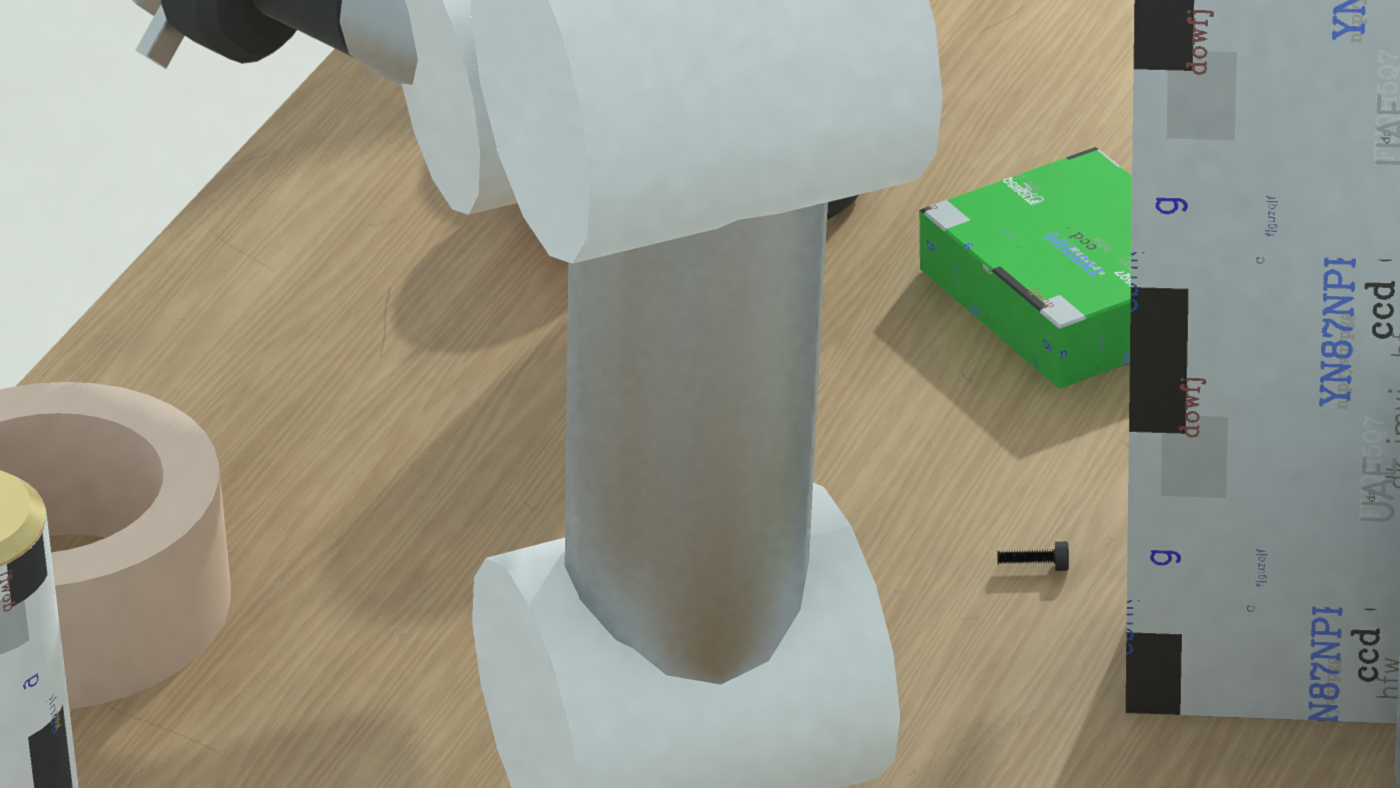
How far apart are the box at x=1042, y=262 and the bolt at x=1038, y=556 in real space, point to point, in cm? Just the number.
14
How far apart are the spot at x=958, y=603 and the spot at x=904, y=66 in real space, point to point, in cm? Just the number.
48
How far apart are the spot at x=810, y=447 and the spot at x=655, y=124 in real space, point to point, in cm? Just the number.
15
